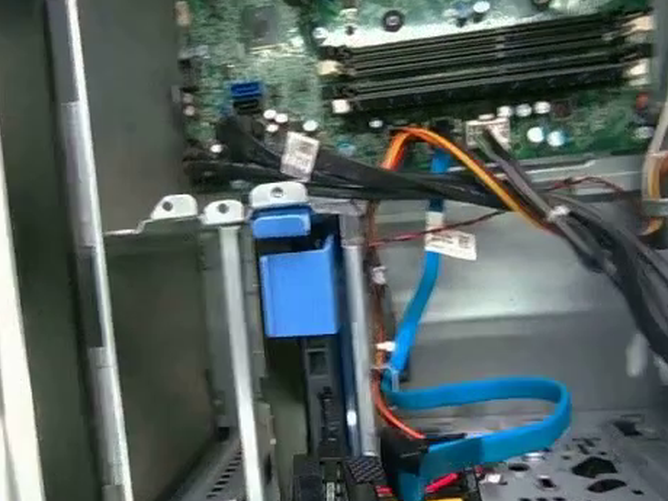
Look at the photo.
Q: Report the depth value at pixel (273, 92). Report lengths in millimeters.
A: Looks like 315mm.
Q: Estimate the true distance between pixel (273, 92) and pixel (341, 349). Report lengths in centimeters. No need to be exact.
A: About 18cm apart.
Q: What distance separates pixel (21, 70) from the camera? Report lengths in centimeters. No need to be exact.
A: 17cm or so.
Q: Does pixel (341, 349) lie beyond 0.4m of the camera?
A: No
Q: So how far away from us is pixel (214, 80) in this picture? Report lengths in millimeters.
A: Maybe 321mm.
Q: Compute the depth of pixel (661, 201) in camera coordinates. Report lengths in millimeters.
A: Depth: 275mm.
